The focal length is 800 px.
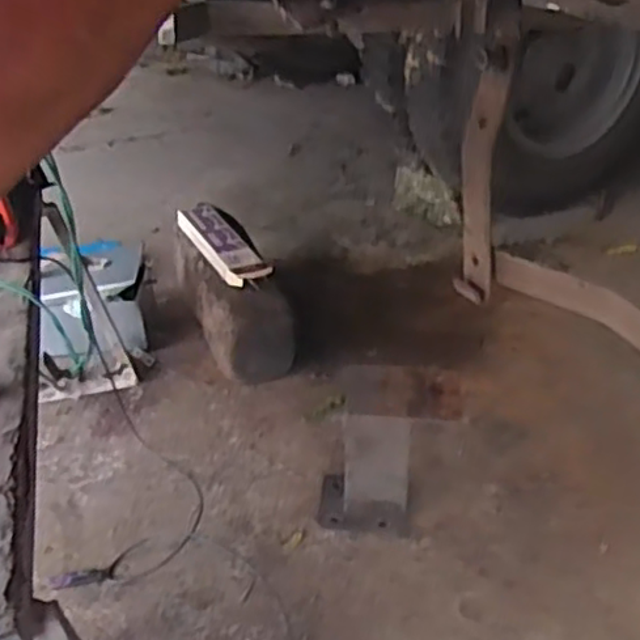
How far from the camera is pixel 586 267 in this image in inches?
81.34

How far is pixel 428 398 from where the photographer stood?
1.193 meters

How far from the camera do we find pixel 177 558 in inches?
48.70

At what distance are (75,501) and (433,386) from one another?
0.649 metres

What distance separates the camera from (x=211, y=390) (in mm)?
1615

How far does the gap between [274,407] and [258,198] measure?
94.0 centimetres

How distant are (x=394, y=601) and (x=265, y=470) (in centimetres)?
34.9

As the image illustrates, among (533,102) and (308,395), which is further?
(533,102)

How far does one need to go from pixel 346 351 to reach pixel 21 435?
1.074m

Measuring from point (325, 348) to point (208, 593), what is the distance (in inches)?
29.57

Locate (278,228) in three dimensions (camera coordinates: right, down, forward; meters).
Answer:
(-0.113, -0.242, 2.158)

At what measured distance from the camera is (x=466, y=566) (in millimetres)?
1239

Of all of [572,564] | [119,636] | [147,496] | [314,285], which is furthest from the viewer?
[314,285]

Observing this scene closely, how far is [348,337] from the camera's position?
6.124 ft

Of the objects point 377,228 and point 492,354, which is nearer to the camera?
point 492,354

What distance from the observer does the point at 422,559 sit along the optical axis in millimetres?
1244

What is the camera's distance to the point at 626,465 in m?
1.441

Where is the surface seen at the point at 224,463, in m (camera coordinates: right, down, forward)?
(-0.172, 0.261, 1.431)

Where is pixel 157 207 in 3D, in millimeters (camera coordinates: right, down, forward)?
(-468, -321, 2314)

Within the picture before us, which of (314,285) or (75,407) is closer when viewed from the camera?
(75,407)

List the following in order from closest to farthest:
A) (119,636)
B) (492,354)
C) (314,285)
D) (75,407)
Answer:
(119,636), (75,407), (492,354), (314,285)

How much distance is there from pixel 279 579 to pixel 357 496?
18.2 centimetres

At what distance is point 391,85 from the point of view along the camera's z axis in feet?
6.935
